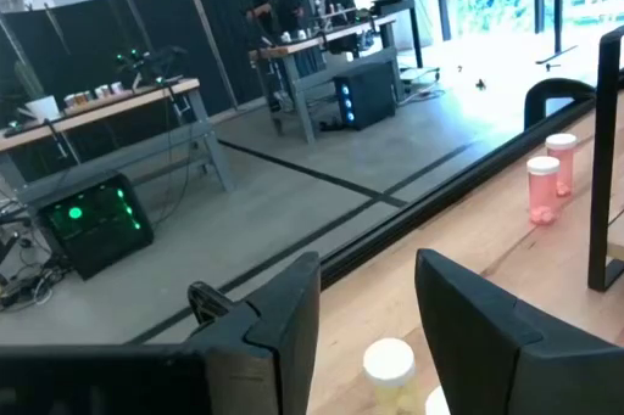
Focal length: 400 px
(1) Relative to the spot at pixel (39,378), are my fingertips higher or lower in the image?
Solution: higher
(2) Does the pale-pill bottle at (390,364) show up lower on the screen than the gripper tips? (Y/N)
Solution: Y
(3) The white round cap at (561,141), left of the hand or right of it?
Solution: right
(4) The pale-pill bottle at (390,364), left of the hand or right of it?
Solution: right
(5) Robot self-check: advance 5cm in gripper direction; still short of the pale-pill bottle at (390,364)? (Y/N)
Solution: Y
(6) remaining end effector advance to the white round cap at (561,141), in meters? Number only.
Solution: 0.283
